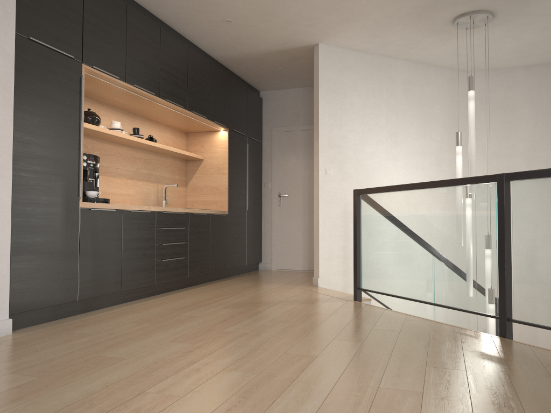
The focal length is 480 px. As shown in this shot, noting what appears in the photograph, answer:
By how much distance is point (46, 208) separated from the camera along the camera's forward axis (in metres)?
3.26

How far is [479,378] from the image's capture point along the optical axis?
213 centimetres

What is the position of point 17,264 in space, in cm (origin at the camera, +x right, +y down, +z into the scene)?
(-164, 37, 303)

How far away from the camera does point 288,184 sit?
7052mm

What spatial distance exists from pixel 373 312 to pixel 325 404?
6.53 feet

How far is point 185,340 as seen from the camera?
282 centimetres

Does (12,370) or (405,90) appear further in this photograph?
(405,90)

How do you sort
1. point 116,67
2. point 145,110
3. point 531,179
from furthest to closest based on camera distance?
point 145,110 > point 116,67 > point 531,179

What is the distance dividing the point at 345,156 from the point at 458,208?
7.51ft

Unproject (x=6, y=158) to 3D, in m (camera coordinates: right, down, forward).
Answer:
(-1.67, -0.30, 2.96)

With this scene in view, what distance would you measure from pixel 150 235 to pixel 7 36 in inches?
79.8

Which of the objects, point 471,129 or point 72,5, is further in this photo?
point 471,129

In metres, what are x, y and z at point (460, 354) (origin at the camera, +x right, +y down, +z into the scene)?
(0.98, 0.78, 2.52)

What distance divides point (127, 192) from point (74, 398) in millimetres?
3386

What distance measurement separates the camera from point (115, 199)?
488 cm

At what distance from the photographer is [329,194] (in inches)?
209

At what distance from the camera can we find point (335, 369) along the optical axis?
2.25 metres

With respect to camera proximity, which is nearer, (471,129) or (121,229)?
(121,229)

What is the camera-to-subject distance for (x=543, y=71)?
6.00 metres

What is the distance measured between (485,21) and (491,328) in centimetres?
295

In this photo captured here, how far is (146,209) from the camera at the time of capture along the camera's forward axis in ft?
14.3

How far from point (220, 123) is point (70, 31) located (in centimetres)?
250

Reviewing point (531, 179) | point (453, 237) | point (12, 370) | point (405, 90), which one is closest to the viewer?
point (12, 370)
